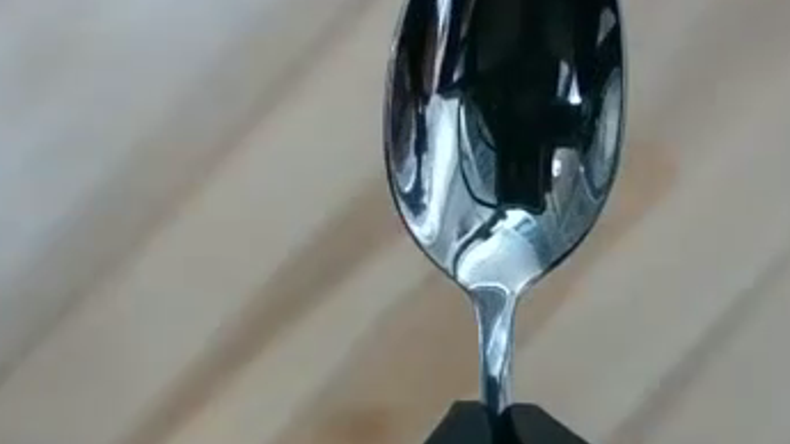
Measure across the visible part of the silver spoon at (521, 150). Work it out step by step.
Physical span ≈ 3.6 cm
Opposite edges: (384, 144), (620, 155)
Span in the image = √((620 - 384)² + (155 - 144)²) = 236 px
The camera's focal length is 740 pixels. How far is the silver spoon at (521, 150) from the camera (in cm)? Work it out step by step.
Depth = focal length × physical span / span in the image = 740 × 3.6 / 236 = 11.3 cm
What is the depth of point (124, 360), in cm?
28.9
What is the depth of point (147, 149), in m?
0.299
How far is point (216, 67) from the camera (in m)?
0.300
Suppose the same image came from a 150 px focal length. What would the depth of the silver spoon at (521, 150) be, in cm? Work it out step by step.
Depth = focal length × physical span / span in the image = 150 × 3.6 / 236 = 2.3 cm
